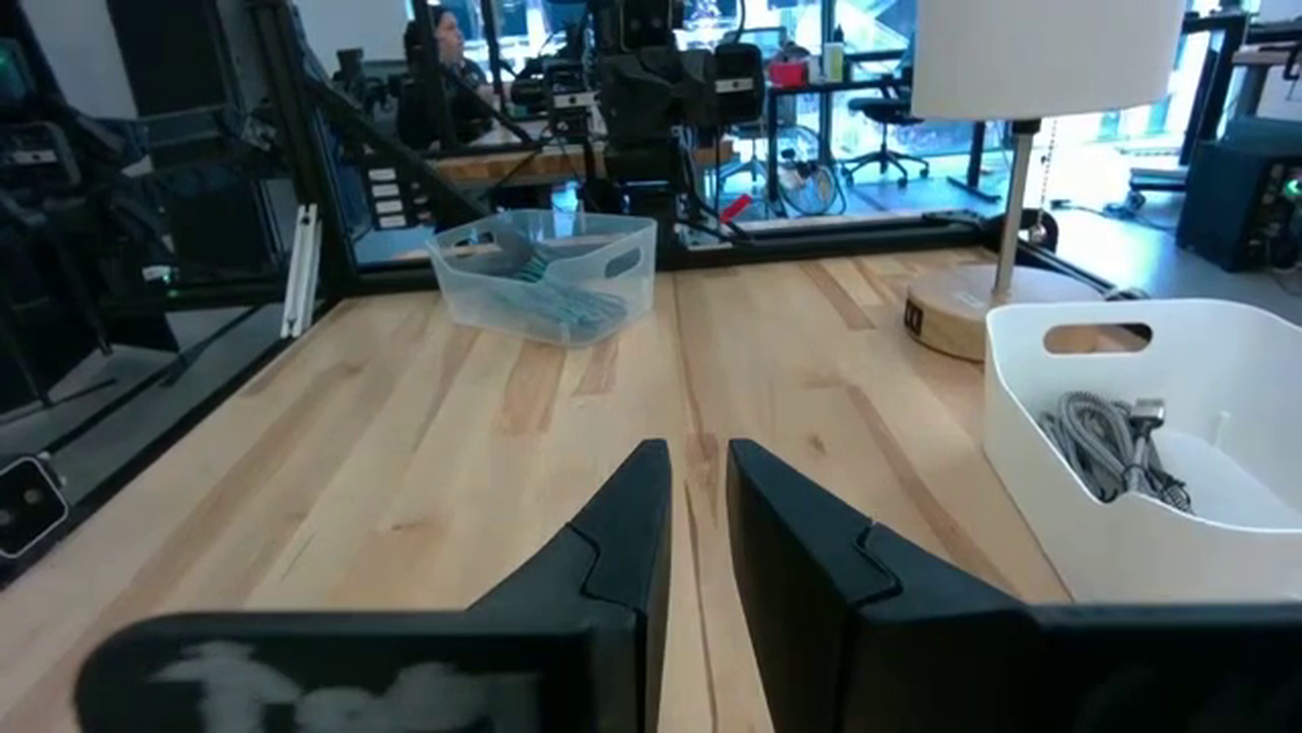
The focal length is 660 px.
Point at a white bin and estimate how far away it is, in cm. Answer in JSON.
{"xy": [525, 261], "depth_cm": 71.9}
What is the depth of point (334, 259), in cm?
72.6
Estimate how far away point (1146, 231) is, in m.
3.427
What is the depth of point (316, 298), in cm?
71.7
